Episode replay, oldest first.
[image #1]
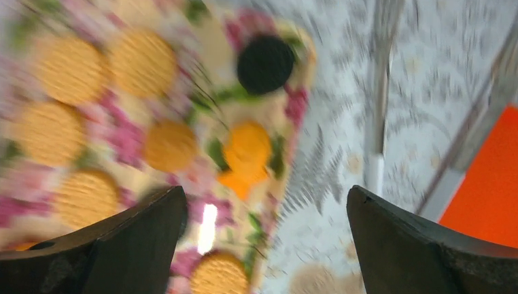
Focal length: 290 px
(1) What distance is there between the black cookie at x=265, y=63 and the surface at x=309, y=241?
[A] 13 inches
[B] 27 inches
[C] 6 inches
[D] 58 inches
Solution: [C]
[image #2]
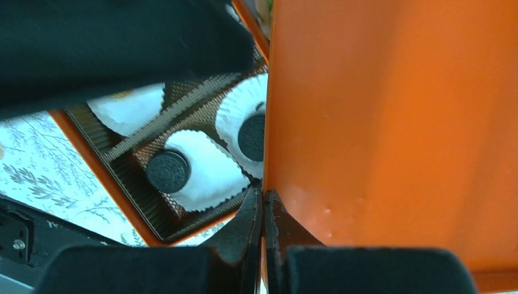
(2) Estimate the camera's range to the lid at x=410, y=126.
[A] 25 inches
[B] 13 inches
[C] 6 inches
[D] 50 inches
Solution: [C]
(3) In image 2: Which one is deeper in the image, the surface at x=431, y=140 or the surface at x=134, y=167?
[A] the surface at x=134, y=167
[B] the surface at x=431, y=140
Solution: [A]
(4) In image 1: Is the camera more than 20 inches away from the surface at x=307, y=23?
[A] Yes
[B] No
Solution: [B]
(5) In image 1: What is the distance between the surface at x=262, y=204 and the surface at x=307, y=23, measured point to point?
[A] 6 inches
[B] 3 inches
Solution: [A]
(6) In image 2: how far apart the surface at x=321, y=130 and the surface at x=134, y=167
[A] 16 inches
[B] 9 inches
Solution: [B]
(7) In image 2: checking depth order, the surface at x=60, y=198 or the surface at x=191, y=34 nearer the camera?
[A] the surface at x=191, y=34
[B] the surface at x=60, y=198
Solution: [A]
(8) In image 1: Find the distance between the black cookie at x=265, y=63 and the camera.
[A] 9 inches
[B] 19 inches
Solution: [A]
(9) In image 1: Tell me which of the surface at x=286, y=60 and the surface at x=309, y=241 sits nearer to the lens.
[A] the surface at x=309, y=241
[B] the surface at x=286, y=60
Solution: [B]
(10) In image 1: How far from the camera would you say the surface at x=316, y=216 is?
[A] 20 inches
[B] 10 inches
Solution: [B]
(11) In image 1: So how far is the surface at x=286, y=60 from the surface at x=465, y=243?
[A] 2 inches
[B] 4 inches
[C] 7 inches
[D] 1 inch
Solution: [C]
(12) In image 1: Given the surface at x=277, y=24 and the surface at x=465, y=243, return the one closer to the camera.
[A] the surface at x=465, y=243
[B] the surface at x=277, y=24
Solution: [A]
